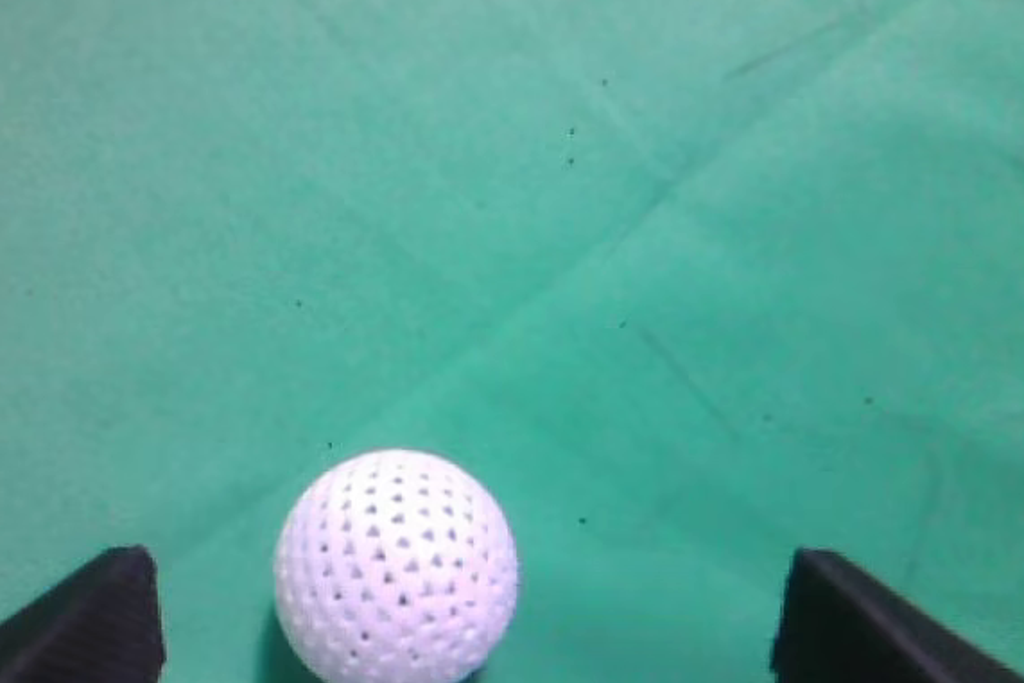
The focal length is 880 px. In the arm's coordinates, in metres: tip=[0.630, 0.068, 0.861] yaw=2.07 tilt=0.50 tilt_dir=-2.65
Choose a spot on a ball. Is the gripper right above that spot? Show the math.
Ball: pixel (397, 561)
Where the gripper would land: (474, 606)
Gap right in the picture ≈ -0.011 m
Gap up in the picture ≈ 0.006 m
Picture right, in the arm's axes = (cos(yaw), sin(yaw)) = (cos(2.07), sin(2.07)) = (-0.479, 0.878)
Picture up, in the arm's axes = (-sin(yaw), cos(yaw)) = (-0.878, -0.479)
Move = gap right * picture right + gap up * picture up = -0.011 * (-0.479, 0.878) + 0.006 * (-0.878, -0.479) = (0.000, -0.013) m
Target = tip + move = (0.630, 0.068) + (0.000, -0.013) = (0.630, 0.055) m
Length of the move = sqrt(0.000^2 + (-0.013)^2) = 0.013 m
Lined up (within 0.02 m)? 0.013 < 0.02, so yes
